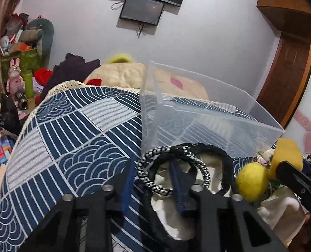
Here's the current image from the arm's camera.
The vector from the yellow ball at (251, 181) to the spot at pixel (77, 48) has a length of 1666 mm.
Straight-line distance, the spot at pixel (218, 36) to the spot at pixel (237, 54): 399 mm.
Seen from the camera, the spot at pixel (237, 54) lies further off than the yellow ball at (251, 181) by about 1304 mm.
Seen from the camera, the spot at pixel (137, 135) lies at a depth of 181 mm.
The distance from the camera to the spot at pixel (218, 36) exceeds that to the spot at pixel (191, 75) by 1007 mm.
Along the camera's viewing axis, the spot at pixel (240, 31) is 1206 mm out.
